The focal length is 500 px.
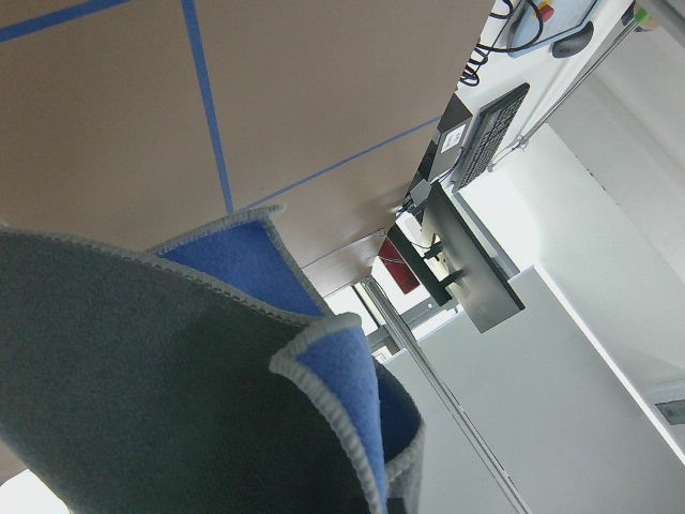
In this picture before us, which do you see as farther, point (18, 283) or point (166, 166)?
point (166, 166)

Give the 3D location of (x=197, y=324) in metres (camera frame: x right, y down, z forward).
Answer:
(-0.050, 0.022, 0.170)

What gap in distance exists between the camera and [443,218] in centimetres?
111.1

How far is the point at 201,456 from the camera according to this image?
154 mm

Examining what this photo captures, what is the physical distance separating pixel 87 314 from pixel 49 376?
2.2 cm

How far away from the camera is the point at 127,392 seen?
15.9 cm

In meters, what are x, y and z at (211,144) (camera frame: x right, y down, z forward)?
(-0.148, -0.131, 0.561)

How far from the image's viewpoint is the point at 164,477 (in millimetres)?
150

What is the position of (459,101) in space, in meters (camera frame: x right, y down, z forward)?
(0.244, -0.332, 1.041)

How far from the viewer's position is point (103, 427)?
0.155 m

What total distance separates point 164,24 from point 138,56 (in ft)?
0.114

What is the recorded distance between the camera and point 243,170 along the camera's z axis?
0.649 m

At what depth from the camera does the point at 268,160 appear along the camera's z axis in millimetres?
660

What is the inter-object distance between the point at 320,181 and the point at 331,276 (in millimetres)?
586

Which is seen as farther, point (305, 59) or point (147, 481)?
point (305, 59)

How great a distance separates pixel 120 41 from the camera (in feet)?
1.266

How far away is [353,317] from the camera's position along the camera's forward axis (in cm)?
17.0

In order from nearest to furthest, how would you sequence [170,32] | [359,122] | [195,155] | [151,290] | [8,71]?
[151,290], [8,71], [170,32], [195,155], [359,122]

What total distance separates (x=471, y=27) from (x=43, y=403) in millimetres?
670

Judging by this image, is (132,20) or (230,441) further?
(132,20)

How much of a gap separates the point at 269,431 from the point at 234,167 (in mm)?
513

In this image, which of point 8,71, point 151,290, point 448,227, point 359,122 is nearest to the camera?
point 151,290

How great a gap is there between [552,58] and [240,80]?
0.960 meters
